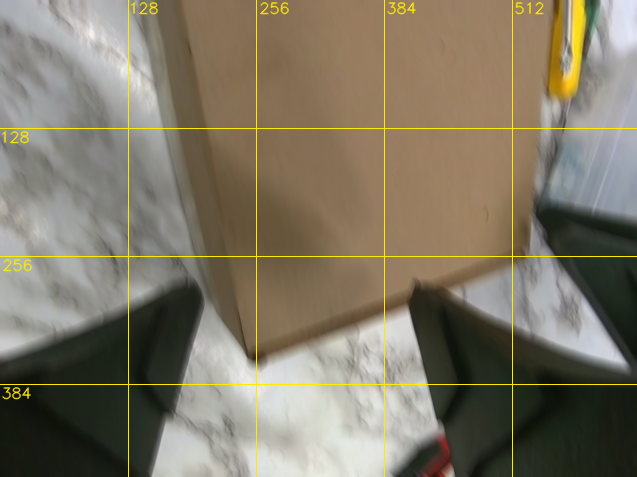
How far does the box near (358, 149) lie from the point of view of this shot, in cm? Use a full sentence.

Relative to the camera, the box near (358, 149) sits at a depth of 16.5 cm.

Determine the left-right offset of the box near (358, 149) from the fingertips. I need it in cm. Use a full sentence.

The left-right offset of the box near (358, 149) with respect to the end effector is 2.2 cm to the right.

